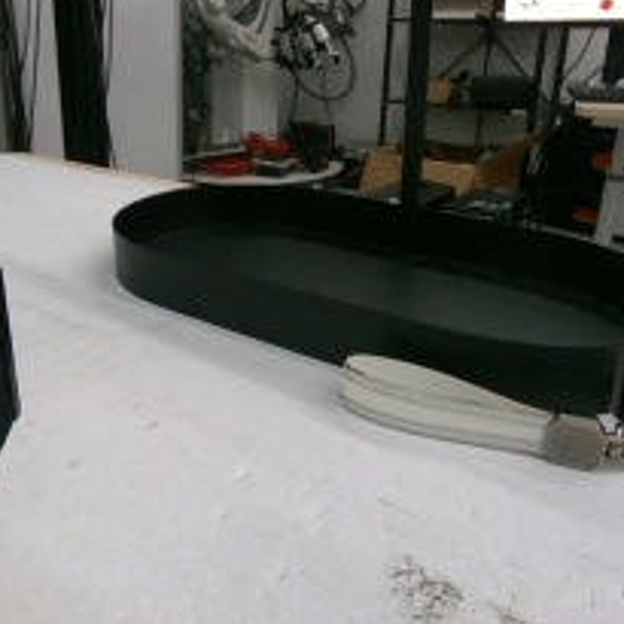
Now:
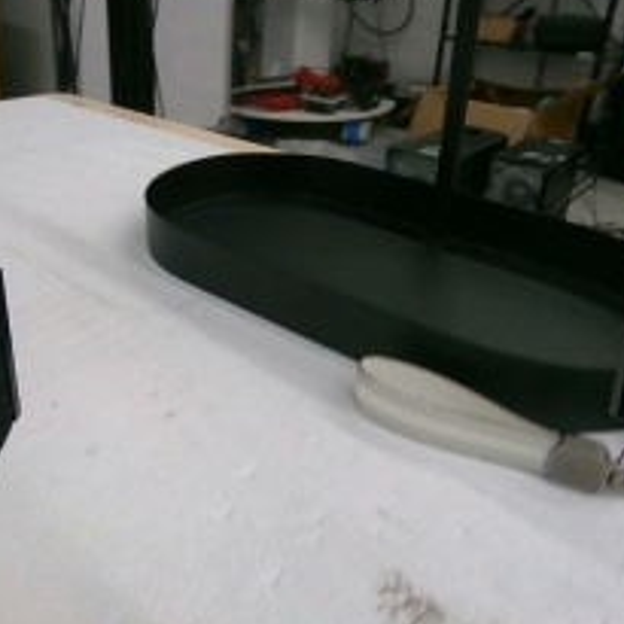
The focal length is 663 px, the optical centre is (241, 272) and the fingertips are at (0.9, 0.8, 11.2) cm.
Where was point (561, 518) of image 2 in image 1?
[565, 494]
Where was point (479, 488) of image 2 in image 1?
[479, 472]
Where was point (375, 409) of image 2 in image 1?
[365, 406]
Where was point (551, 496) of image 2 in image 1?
[552, 474]
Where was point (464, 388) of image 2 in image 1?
[453, 377]
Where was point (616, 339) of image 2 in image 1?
[592, 332]
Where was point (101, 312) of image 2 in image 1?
[73, 336]
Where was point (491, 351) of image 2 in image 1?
[476, 337]
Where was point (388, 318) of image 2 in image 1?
[370, 316]
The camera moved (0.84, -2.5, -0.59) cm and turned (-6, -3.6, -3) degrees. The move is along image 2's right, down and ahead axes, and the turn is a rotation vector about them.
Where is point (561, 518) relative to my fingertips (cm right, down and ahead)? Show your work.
Match in image 1: (565, 494)
Lens distortion: small
Without the rotation = (565, 494) rotated by (6, 3.6, 3) degrees = (597, 443)
Disparity in y = 443 - 518 = -75 px
Pixels from centre = 443 - 272 = 171 px
Depth = (focal length × move down - pixels from centre × move ahead) / disparity = (663 × (-2.5) - 171 × (-0.59)) / (-75) = (-1657.5 - (-100.89)) / (-75) = -1556.61 / (-75) = 20.8 cm
Right of the camera ≈ 10.2 cm
Down from the camera ≈ 7.8 cm
From the fingertips = (right, down, depth) - fingertips = (10.2, 7.8, 20.8) - (0.9, 0.8, 11.2) = (9.3, 7.0, 9.6) cm
Between the fingers? no
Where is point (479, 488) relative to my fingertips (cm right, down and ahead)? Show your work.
Match in image 1: (479, 472)
Lens distortion: small
Without the rotation = (479, 472) rotated by (6, 3.6, 3) degrees = (511, 415)
Disparity in y = 415 - 488 = -73 px
Pixels from centre = 415 - 272 = 143 px
Depth = (focal length × move down - pixels from centre × move ahead) / disparity = (663 × (-2.5) - 143 × (-0.59)) / (-73) = (-1657.5 - (-84.37)) / (-73) = -1573.13 / (-73) = 21.5 cm
Right of the camera = (x - centre x) × depth / focal length = (479 - 241) × 21.5 / 663 = 7.7 cm
Down from the camera = (y - centre y) × depth / focal length = (488 - 272) × 21.5 / 663 = 7.0 cm
From the fingertips = (right, down, depth) - fingertips = (7.7, 7.0, 21.5) - (0.9, 0.8, 11.2) = (6.8, 6.2, 10.3) cm
Between the fingers? no
